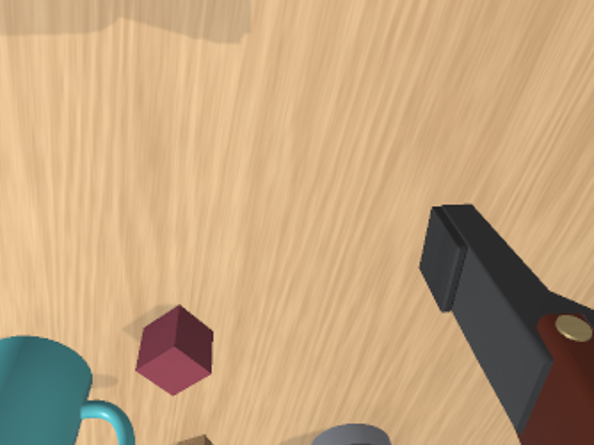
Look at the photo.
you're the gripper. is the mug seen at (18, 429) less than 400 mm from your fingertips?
Yep.

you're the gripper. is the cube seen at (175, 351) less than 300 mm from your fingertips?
Yep.

